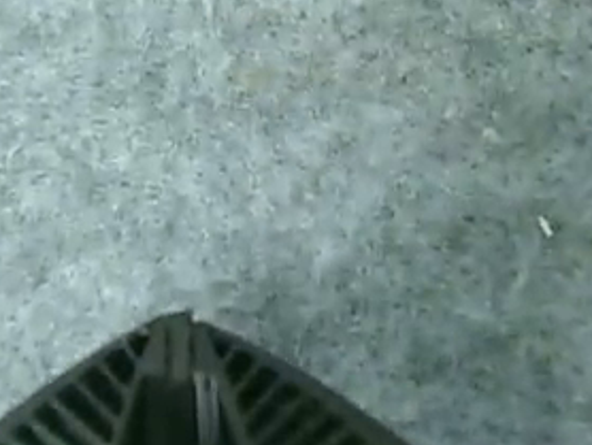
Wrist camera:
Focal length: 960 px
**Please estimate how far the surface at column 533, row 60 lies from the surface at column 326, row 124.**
0.042 meters

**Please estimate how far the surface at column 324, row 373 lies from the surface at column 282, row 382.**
0.051 meters

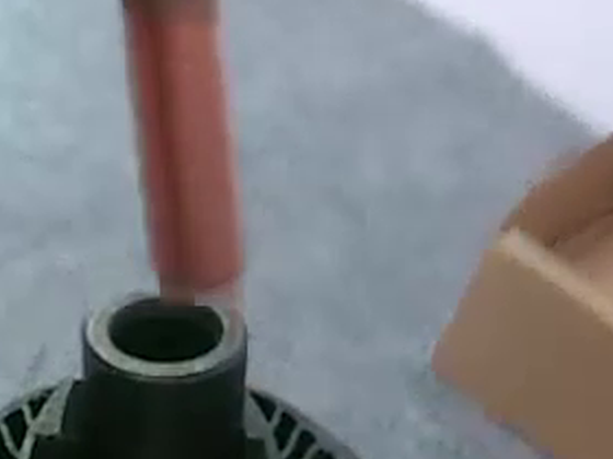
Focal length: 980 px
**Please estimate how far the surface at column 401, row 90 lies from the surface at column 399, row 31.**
0.059 meters

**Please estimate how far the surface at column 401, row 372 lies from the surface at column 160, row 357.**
0.255 meters

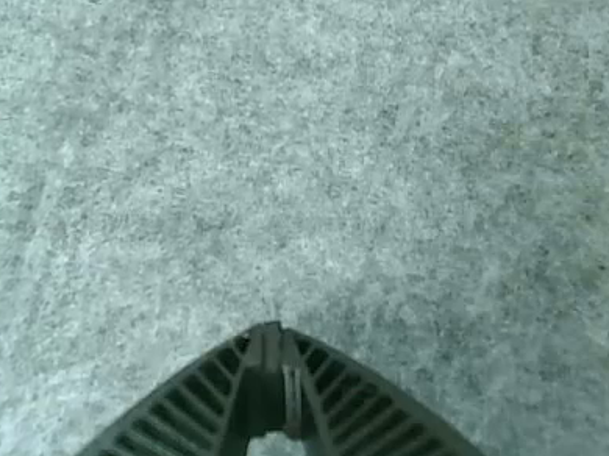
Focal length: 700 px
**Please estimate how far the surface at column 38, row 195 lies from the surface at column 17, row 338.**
0.034 meters

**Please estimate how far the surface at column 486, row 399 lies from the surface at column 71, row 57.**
0.133 meters

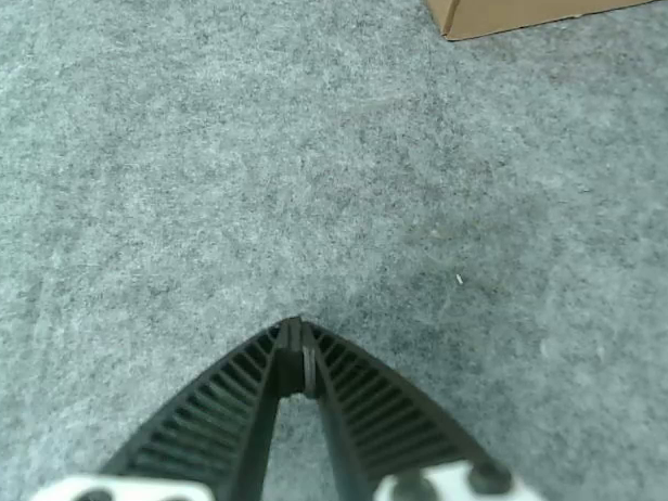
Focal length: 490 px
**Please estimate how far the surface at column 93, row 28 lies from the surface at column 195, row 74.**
0.053 meters

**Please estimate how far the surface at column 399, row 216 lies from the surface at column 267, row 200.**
0.052 meters

